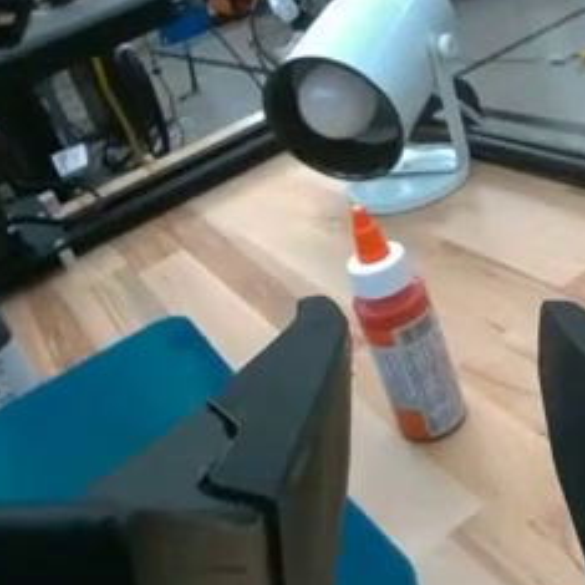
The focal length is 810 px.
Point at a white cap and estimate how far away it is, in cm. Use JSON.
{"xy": [379, 277], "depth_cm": 35.8}
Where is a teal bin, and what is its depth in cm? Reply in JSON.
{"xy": [31, 456], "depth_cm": 42.1}
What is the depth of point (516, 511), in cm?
33.9
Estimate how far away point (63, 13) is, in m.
1.45
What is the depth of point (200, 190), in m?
0.81
